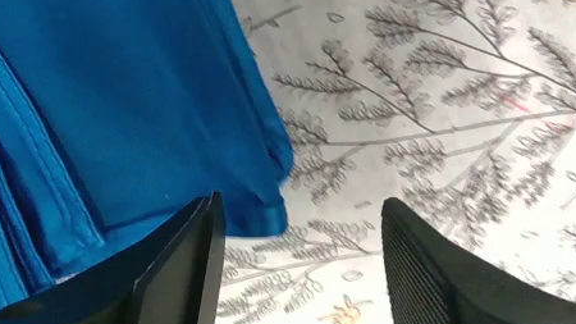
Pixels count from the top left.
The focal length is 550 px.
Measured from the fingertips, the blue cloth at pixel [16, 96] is 8.7 centimeters away.
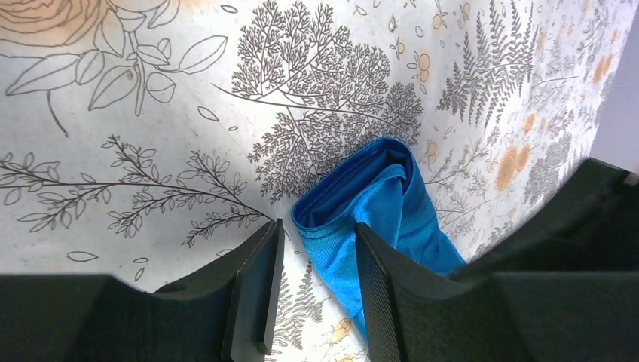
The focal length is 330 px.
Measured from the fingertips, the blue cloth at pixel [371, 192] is 3.3 centimeters away.
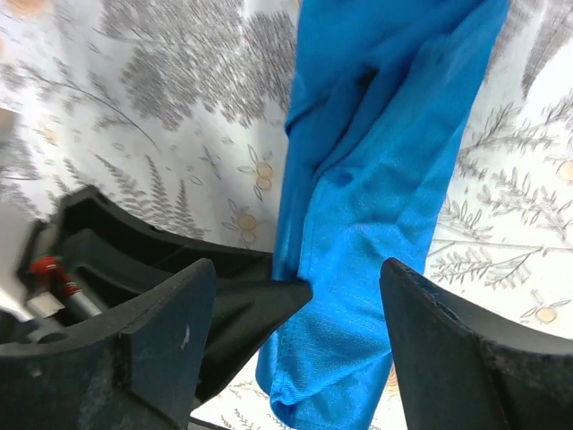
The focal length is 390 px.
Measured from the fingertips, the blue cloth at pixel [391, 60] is 9.9 centimeters away.
